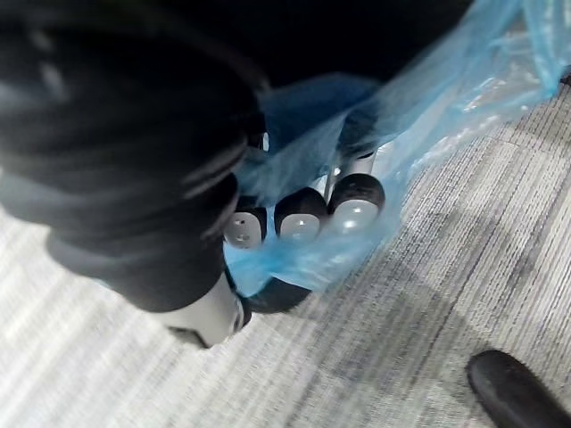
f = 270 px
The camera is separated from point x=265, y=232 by 10.9 cm.
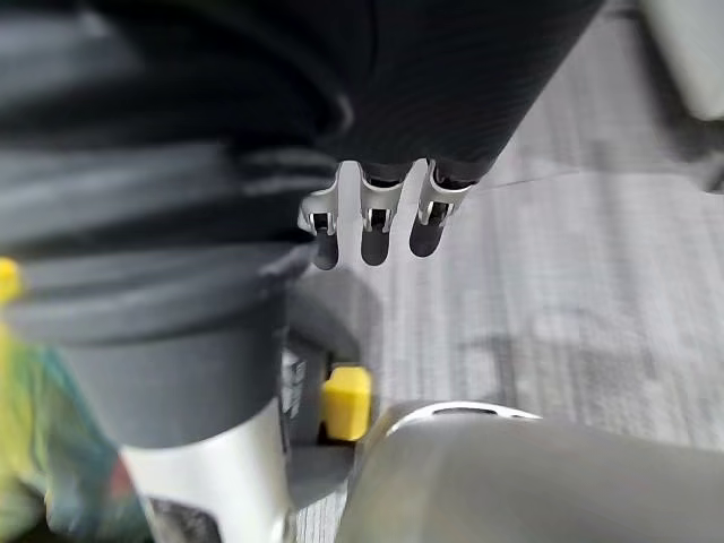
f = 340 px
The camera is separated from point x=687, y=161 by 55.7 cm.
